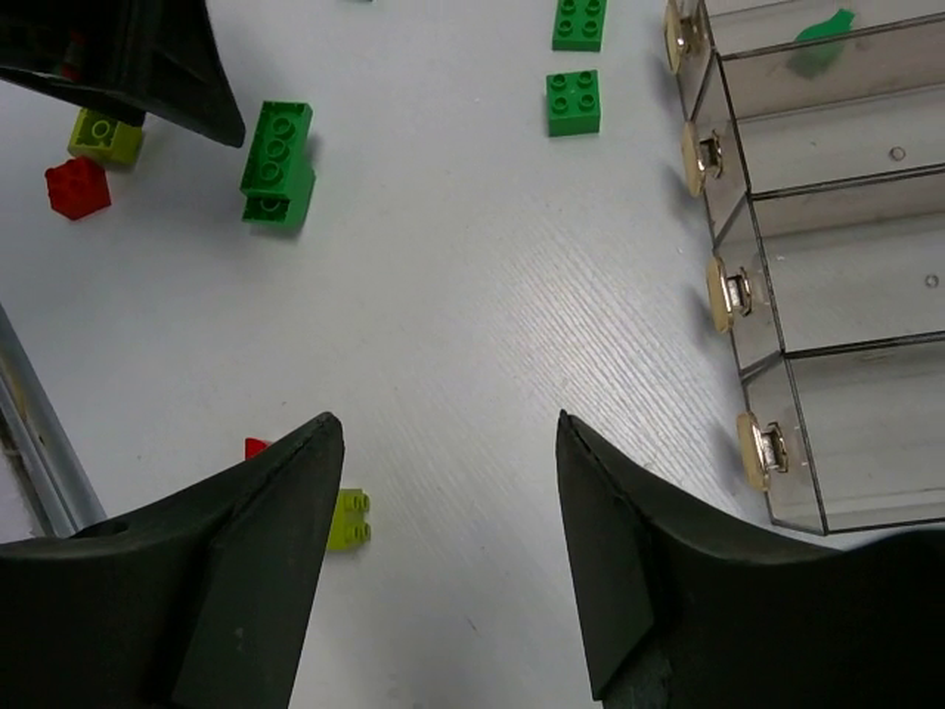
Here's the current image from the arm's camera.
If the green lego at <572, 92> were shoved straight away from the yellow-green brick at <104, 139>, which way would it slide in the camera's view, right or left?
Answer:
right
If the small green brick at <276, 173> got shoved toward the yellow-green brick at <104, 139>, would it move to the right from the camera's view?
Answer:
no
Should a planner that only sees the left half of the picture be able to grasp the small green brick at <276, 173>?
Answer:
yes
